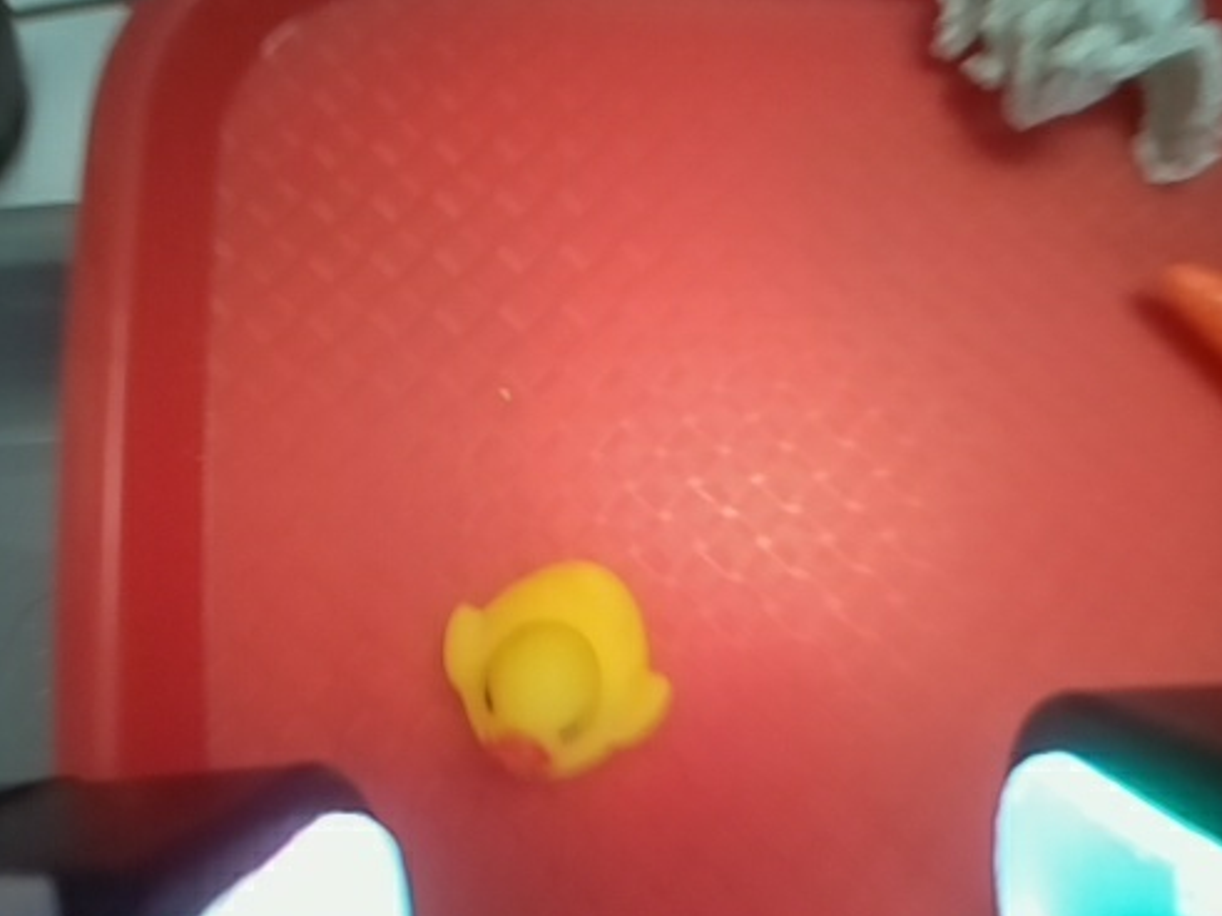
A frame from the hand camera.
The duck at (x=556, y=680) is roughly 0.031 metres across.
Seen from the camera, the duck at (x=556, y=680) lies at a depth of 0.118 metres.
